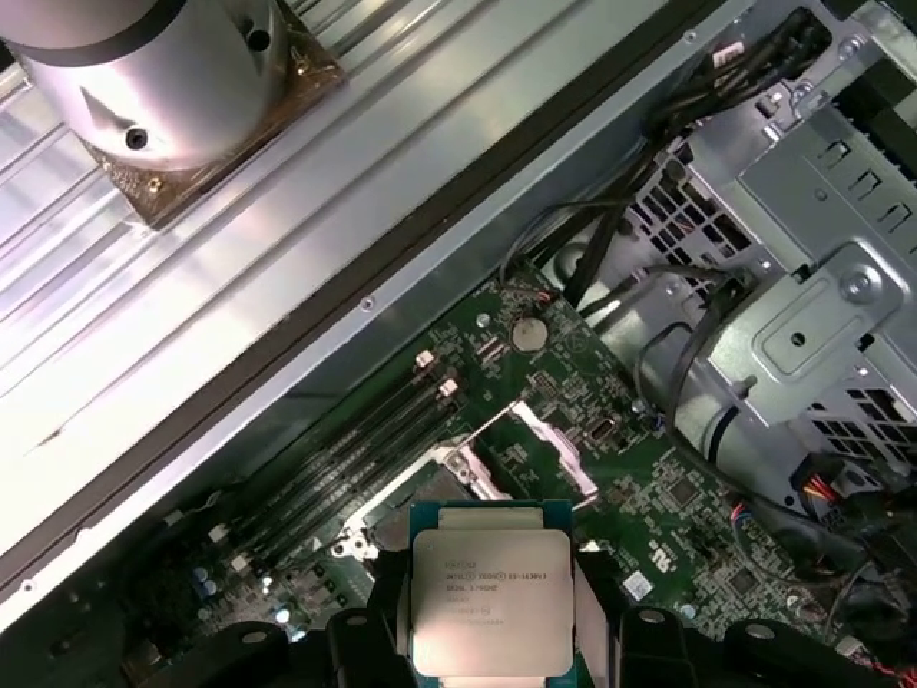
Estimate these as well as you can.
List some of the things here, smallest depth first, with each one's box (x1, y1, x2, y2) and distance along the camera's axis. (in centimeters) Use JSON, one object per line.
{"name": "green motherboard", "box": [129, 271, 811, 649], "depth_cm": 32.5}
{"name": "brown metal plate", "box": [83, 3, 345, 229], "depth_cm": 35.2}

